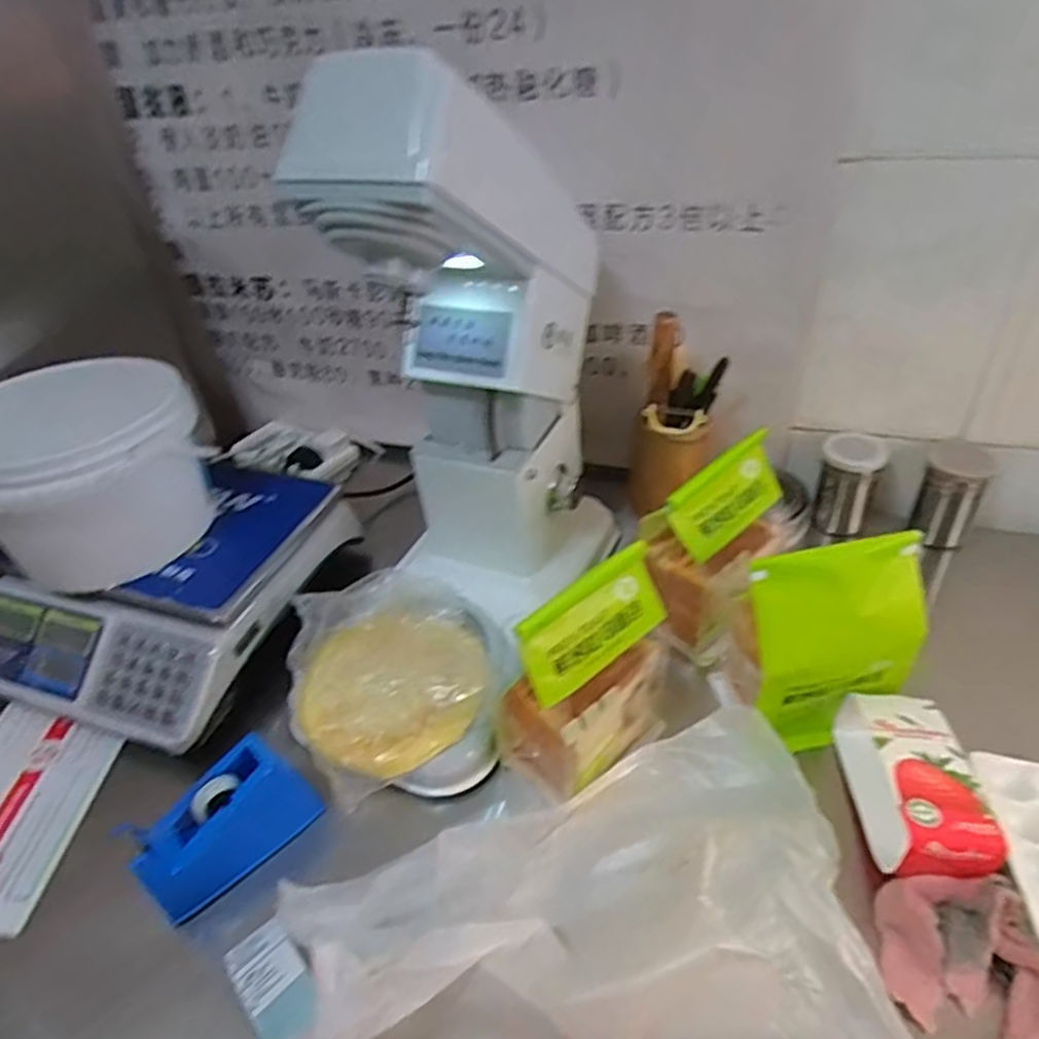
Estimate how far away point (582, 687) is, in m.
0.56
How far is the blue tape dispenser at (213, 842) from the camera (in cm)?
60.0
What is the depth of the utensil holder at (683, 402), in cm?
85.7
